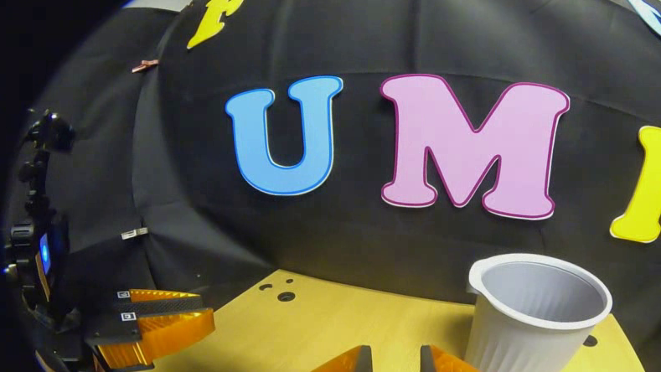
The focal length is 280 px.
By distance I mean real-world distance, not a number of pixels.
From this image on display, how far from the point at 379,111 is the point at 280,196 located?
1.175 ft

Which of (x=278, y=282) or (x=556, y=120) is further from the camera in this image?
(x=278, y=282)

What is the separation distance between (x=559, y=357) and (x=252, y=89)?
0.87m

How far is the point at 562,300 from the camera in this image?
12.19 inches

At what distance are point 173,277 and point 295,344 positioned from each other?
0.57 m

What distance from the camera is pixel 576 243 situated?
14.63 inches

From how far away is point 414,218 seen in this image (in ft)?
1.81

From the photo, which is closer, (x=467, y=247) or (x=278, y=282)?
(x=467, y=247)

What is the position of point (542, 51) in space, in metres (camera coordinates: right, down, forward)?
(0.354, -0.321, 0.323)

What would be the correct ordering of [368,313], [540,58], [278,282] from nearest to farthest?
1. [540,58]
2. [368,313]
3. [278,282]

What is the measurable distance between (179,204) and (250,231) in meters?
0.31

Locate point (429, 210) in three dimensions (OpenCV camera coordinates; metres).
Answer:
(0.206, 0.056, 0.529)

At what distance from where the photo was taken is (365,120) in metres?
0.54

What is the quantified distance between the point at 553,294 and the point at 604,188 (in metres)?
0.27

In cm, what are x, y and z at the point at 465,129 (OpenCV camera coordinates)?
(24.1, -13.0, 44.5)

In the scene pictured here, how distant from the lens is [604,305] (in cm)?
18.0

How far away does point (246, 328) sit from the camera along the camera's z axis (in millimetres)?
614

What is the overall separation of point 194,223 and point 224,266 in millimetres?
200

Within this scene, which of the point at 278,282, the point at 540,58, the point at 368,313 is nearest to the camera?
the point at 540,58

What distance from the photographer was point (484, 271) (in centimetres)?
34.5

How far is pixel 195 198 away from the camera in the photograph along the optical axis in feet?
2.85

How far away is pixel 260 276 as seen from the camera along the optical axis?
888 millimetres

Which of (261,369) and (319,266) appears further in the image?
(319,266)
